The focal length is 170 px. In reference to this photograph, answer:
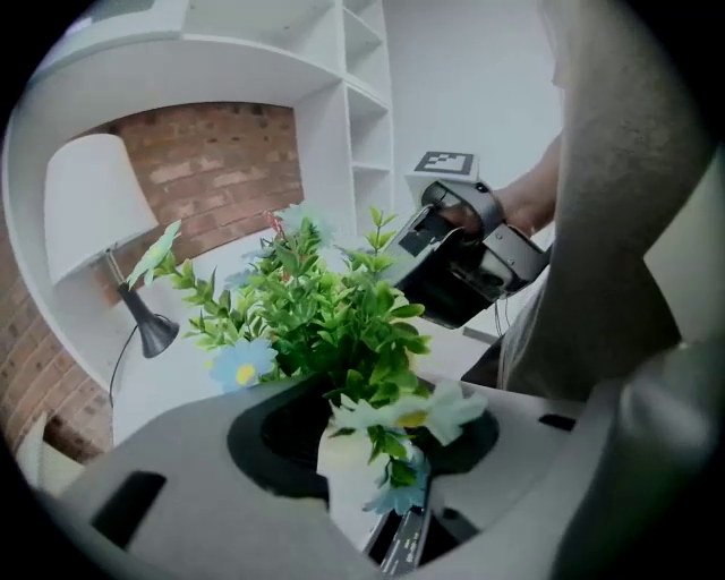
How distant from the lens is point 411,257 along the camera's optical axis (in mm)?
124

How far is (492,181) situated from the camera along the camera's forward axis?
571 mm

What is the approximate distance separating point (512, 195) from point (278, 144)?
29.37 inches

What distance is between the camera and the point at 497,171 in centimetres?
53.9

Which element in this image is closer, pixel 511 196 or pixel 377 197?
pixel 511 196

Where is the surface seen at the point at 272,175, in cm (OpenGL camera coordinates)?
(-33.8, 42.4, -52.5)

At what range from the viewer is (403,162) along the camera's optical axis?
2.157 feet

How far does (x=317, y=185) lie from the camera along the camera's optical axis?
1.734ft

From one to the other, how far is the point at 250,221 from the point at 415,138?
2.450 feet

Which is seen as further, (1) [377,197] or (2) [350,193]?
(1) [377,197]

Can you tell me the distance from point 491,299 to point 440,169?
0.13 m

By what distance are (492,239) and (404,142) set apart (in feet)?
2.56

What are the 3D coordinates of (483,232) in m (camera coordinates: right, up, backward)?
(0.093, 0.043, -0.114)

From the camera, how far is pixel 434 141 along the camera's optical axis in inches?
22.33

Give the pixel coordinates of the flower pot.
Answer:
(349, 460)

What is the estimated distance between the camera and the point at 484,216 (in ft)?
0.34

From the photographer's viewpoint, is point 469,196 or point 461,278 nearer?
point 469,196

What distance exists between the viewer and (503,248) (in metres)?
0.11
